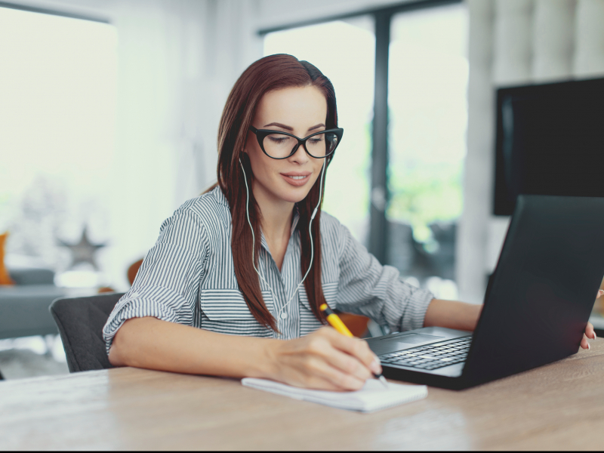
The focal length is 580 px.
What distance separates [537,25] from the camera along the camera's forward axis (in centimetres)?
346

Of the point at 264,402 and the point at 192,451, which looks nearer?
the point at 192,451

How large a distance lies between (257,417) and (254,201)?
669mm

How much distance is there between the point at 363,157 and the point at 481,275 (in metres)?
1.49

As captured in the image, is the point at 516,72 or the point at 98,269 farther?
the point at 98,269

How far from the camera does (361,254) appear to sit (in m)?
1.37

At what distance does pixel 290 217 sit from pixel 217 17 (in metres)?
4.72

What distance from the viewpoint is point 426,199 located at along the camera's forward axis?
174 inches

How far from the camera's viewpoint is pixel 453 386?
710mm

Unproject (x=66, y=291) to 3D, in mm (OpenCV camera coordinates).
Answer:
(-1478, 404, 3648)

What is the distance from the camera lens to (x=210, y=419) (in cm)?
59

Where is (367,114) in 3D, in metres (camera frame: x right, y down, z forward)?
(0.53, -0.91, 4.74)

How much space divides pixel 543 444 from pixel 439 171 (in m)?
3.95

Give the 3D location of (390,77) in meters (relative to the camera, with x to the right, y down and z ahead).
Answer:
(0.70, -1.18, 4.60)

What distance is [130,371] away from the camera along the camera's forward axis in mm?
810

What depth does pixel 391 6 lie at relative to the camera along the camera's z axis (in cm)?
452

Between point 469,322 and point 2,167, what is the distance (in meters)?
4.49

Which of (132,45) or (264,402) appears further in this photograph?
(132,45)

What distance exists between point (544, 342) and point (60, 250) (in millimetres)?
4882

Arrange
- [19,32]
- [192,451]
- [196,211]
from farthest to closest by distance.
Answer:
[19,32] → [196,211] → [192,451]

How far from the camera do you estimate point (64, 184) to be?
498 centimetres

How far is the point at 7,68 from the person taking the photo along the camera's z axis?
4.62 m

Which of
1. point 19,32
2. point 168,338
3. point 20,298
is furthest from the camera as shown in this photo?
point 19,32
